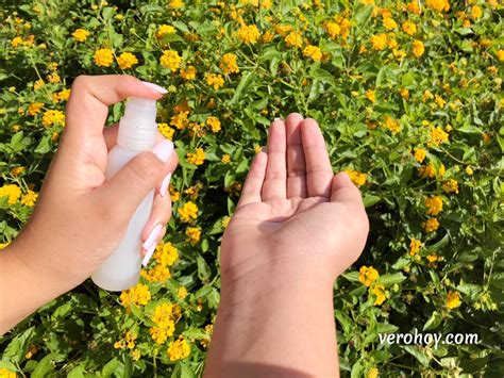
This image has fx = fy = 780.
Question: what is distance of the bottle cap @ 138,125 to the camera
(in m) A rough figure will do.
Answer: around 0.49 m

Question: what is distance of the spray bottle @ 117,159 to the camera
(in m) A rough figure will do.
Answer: around 0.51 m

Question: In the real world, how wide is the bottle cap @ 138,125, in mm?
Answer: around 24 mm

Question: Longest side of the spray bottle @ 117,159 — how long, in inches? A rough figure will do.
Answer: around 5 in

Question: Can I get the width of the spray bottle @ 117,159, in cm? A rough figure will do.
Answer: around 3 cm

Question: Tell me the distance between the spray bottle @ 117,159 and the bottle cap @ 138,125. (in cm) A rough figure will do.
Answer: around 3 cm

